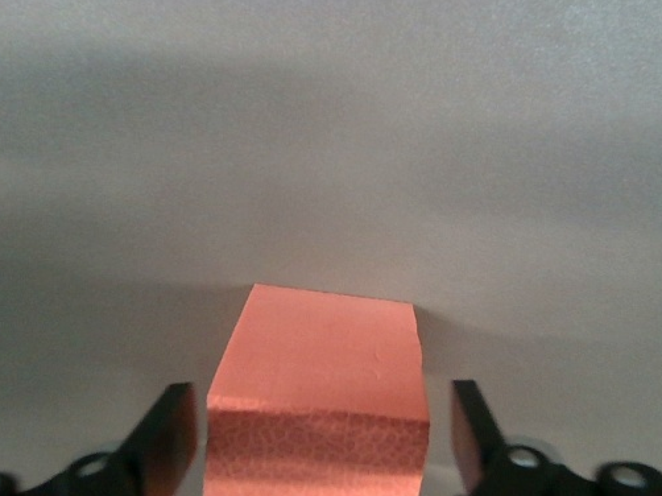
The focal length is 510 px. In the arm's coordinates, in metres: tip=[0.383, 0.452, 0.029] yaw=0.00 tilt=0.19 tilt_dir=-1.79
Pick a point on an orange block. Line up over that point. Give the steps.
Orange block: pixel (318, 397)
Going straight down, the gripper lands at: (324, 393)
Error right in the image ≈ 0.002 m
Error up in the image ≈ 0.020 m
Image right, in the arm's axes = (cos(yaw), sin(yaw)) = (cos(0.00), sin(0.00)) = (1.000, 0.000)
Image up, in the arm's axes = (-sin(yaw), cos(yaw)) = (0.000, 1.000)
Move = error right * image right + error up * image up = 0.002 * (1.000, 0.000) + 0.020 * (0.000, 1.000) = (0.002, 0.020) m
New position = tip + move = (0.383, 0.452) + (0.002, 0.020) = (0.385, 0.472) m
Distance to move = sqrt(0.002^2 + 0.020^2) = 0.02010 m
Lined up before the move (within 0.02 m)? 0.02010 >= 0.02, so no
